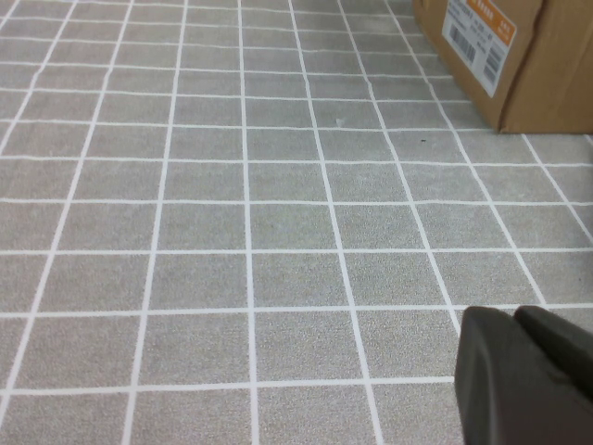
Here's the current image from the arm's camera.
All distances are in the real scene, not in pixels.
distance from pixel (482, 336) to pixel (116, 386)?
17.4 centimetres
Along the viewing direction, how far away is pixel (482, 336)?
10.2 centimetres
I'd like to know the distance between pixel (214, 158) and pixel (433, 409).
19.8 centimetres
How far is pixel (214, 158) from me, looking through this camera?
35.1 centimetres
Quick check: how far is pixel (60, 57) from pixel (231, 295)?
26.8 centimetres
